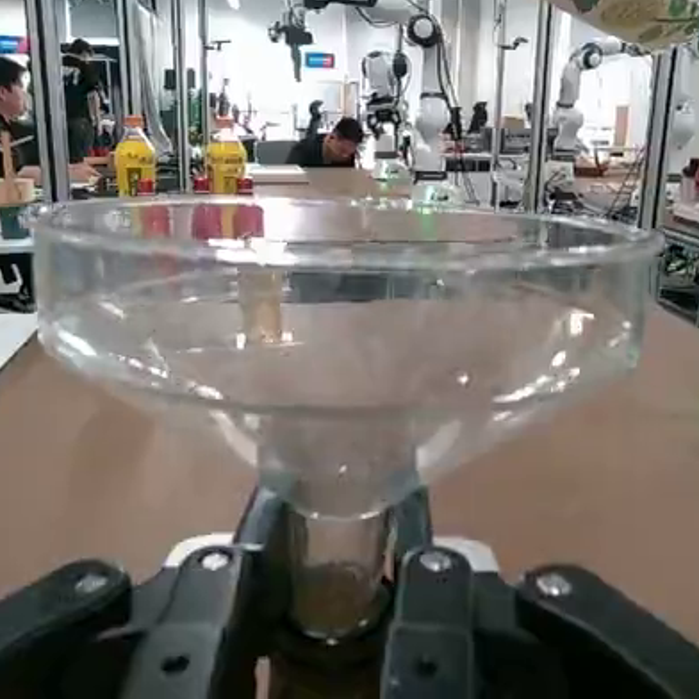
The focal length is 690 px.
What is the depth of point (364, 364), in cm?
9.9
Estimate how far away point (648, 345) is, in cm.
118.6
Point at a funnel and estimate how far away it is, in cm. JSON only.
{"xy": [357, 343], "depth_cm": 9.8}
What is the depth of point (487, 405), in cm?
10.5
